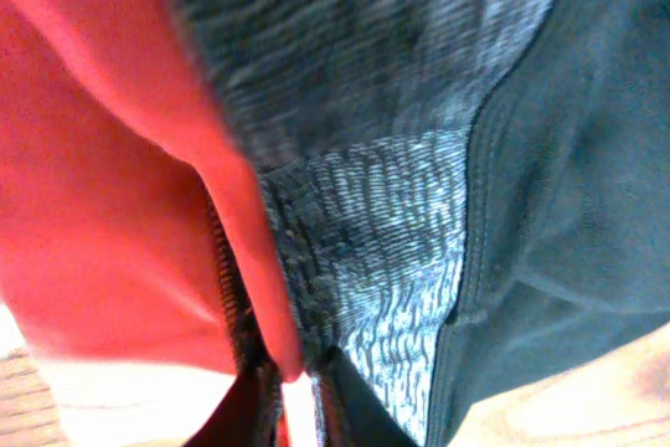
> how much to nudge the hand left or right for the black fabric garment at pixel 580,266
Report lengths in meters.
0.107 meters to the right
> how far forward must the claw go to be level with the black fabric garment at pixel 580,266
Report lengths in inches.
~2.3 inches
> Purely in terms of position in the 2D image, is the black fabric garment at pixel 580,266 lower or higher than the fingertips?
higher
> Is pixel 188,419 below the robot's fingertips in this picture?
yes
